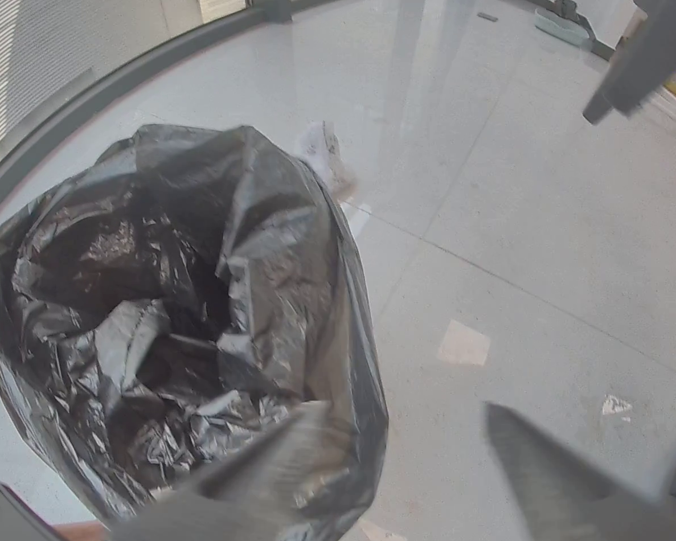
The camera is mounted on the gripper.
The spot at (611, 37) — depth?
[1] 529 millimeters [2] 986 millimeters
[2] 986 millimeters
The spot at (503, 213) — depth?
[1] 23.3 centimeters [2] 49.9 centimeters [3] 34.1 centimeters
[2] 49.9 centimeters
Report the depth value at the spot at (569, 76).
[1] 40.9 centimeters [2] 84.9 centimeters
[2] 84.9 centimeters
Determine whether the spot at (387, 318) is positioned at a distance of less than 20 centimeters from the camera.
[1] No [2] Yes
[1] No
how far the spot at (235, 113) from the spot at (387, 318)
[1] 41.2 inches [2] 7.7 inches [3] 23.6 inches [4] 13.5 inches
[3] 23.6 inches
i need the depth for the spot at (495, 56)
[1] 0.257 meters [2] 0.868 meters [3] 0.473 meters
[2] 0.868 meters
